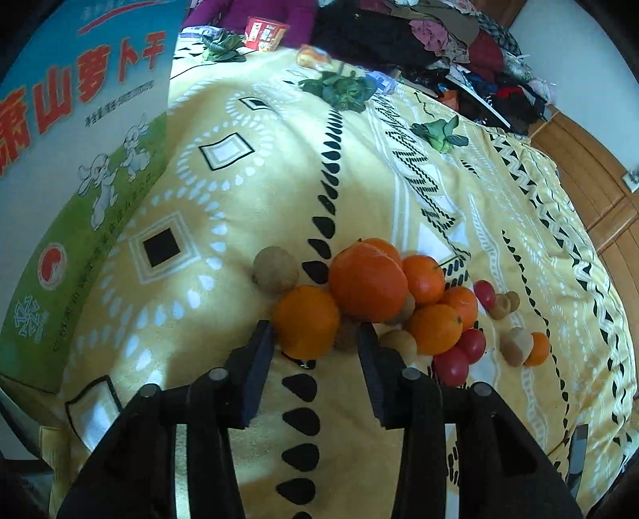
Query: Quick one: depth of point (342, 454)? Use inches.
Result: It's 4 in away.
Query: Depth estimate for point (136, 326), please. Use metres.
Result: 0.09 m.
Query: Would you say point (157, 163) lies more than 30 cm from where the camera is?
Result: no
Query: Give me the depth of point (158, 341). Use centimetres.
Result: 9 cm or so.
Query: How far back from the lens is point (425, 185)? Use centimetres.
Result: Point (425, 185) sits about 28 cm away.
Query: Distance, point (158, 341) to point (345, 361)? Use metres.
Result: It's about 0.10 m.
